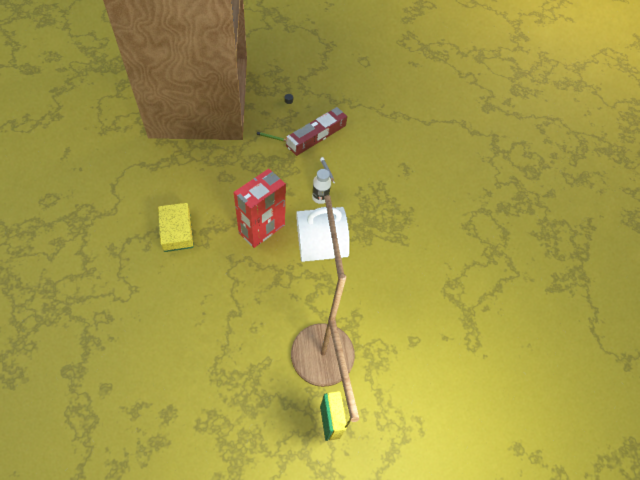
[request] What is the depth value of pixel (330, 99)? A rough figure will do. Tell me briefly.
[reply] The depth of pixel (330, 99) is 143 centimeters.
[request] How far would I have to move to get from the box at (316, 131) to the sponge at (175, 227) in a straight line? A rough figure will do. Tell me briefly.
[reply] Straight-line distance, the box at (316, 131) to the sponge at (175, 227): 45 centimeters.
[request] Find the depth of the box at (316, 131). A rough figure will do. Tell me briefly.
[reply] The distance from the camera to the box at (316, 131) is 131 centimeters.
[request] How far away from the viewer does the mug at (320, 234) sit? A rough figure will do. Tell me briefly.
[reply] The range from the camera to the mug at (320, 234) is 84 centimeters.
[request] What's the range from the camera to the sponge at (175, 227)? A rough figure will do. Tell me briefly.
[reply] Seen from the camera, the sponge at (175, 227) lies at a depth of 112 centimeters.
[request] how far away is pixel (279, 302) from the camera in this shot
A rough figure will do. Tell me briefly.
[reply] The estimated depth of pixel (279, 302) from the camera is 109 centimeters.
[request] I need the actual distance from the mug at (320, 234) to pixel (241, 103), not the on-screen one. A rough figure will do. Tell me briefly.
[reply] The actual distance between the mug at (320, 234) and pixel (241, 103) is close to 69 centimeters.
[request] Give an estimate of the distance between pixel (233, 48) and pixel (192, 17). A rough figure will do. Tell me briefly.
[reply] Between pixel (233, 48) and pixel (192, 17), the distance is 11 centimeters.
